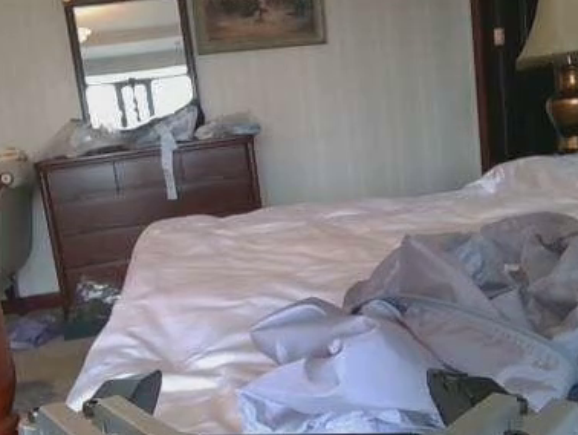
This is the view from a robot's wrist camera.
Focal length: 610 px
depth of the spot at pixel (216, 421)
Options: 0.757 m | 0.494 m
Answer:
0.494 m
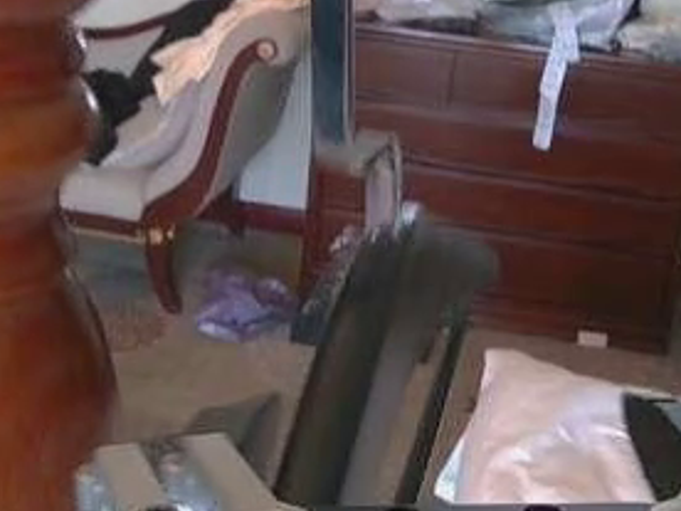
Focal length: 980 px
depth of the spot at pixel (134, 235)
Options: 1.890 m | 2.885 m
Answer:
2.885 m
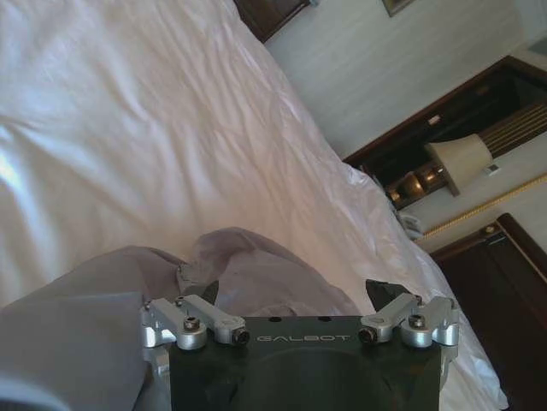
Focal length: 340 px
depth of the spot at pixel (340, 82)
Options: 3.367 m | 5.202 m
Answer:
3.367 m
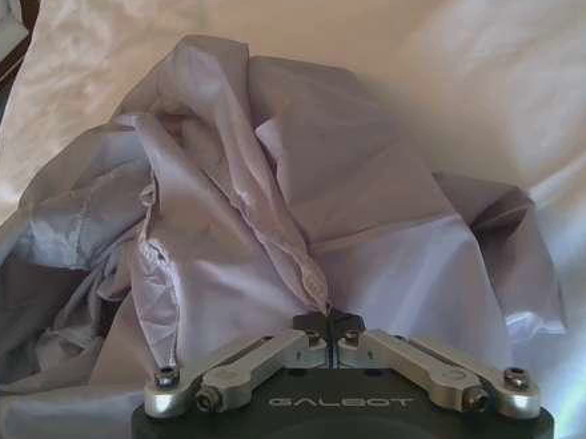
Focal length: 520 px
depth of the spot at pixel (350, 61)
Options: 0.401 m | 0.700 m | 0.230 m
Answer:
0.401 m
